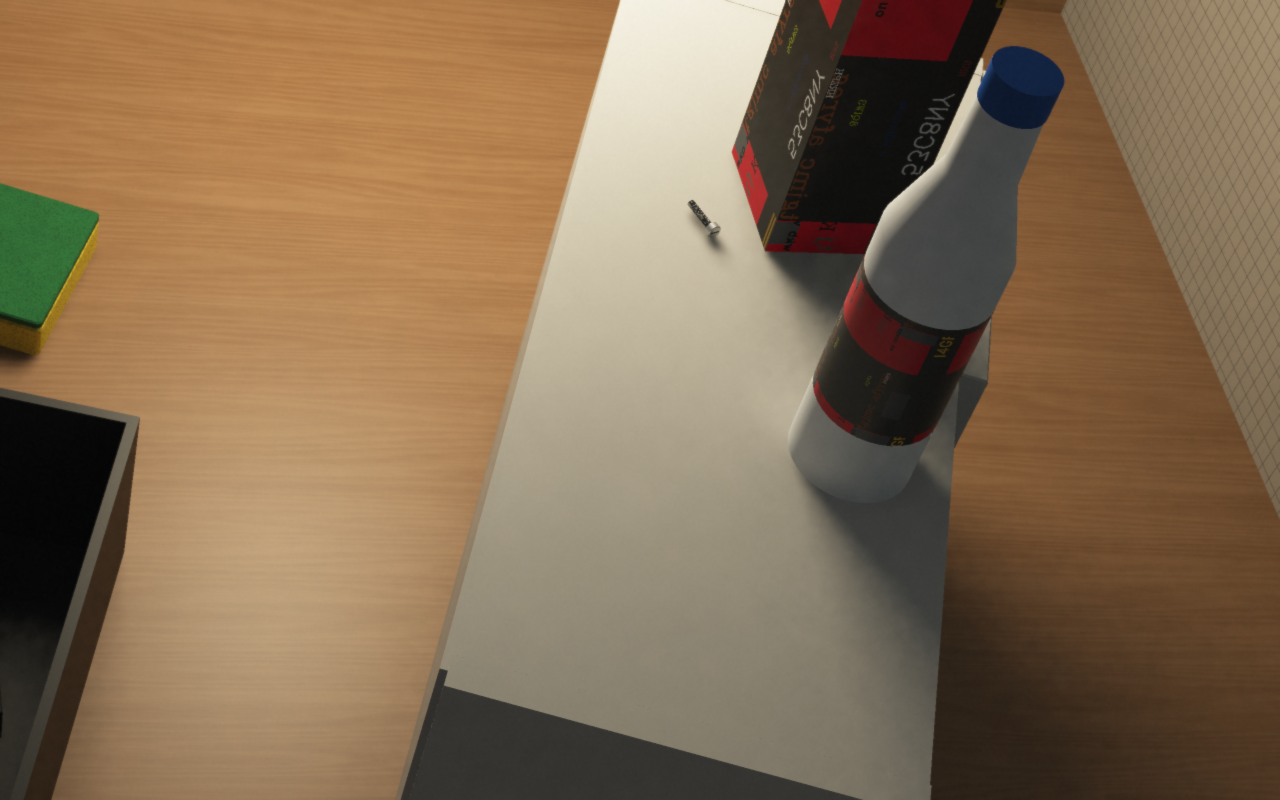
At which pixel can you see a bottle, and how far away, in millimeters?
(924, 293), 927 millimeters

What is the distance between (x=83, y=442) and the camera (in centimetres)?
123.6

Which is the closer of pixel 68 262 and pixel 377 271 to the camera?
pixel 68 262

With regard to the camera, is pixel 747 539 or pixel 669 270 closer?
pixel 747 539

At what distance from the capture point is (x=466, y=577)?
3.079ft

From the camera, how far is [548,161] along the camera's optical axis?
1636 mm

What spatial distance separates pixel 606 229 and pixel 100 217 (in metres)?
0.516

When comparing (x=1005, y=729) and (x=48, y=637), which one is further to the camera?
(x=1005, y=729)

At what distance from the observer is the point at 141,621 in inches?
50.48

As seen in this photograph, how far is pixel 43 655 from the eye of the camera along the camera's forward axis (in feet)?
4.094

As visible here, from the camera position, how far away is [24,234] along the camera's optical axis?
1.420 m

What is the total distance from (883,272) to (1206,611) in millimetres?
646

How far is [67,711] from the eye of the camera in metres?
1.176

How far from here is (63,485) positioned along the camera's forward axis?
4.144 ft

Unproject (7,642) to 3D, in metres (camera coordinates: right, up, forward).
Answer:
(-0.352, -0.135, 1.248)

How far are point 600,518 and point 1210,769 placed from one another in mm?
589

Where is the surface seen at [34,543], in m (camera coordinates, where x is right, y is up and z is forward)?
(-0.350, -0.083, 1.297)

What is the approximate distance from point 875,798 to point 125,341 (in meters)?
0.691
